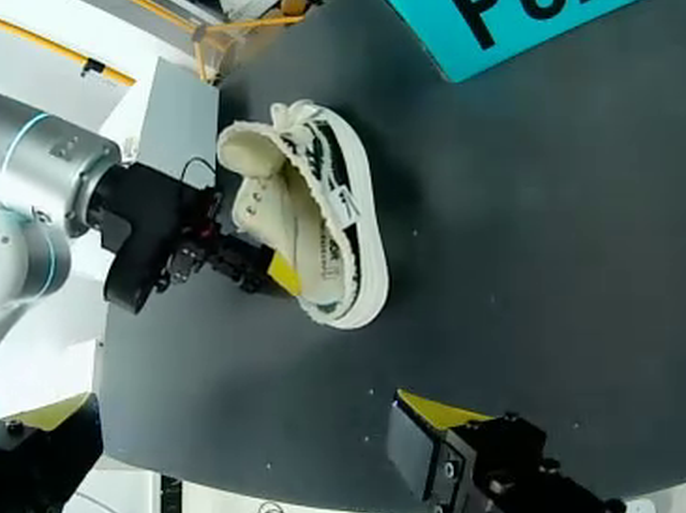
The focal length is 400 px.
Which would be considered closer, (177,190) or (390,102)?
(177,190)

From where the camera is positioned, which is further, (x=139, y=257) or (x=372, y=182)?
(x=372, y=182)

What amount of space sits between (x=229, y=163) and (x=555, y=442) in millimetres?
357

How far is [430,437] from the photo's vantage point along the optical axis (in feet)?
0.272

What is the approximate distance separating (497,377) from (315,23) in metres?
0.544

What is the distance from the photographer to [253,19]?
7.092 feet

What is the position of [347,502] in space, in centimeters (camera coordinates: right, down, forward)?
(1.6, 21.8, 30.6)

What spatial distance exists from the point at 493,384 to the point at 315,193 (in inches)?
8.10

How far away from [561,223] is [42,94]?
2.122m

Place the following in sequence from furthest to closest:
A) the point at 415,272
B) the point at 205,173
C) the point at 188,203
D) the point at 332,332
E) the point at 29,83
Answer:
the point at 29,83 → the point at 205,173 → the point at 332,332 → the point at 415,272 → the point at 188,203

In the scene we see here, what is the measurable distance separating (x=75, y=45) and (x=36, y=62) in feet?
1.013

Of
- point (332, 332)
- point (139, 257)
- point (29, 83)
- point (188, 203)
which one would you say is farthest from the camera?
point (29, 83)

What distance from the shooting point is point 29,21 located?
133.8cm

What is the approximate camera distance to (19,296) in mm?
263

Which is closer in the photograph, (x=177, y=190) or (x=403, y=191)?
(x=177, y=190)

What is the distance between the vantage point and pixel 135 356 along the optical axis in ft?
1.976

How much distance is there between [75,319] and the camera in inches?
54.30

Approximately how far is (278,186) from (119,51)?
85.09 inches

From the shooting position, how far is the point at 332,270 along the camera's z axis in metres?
0.343

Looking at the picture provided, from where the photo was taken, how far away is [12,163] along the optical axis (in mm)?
231

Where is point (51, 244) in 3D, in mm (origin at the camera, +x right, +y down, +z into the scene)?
(-273, -13, 301)

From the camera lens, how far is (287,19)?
183.8cm

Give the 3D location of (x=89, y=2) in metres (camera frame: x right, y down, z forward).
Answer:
(-1.264, -1.416, 1.477)
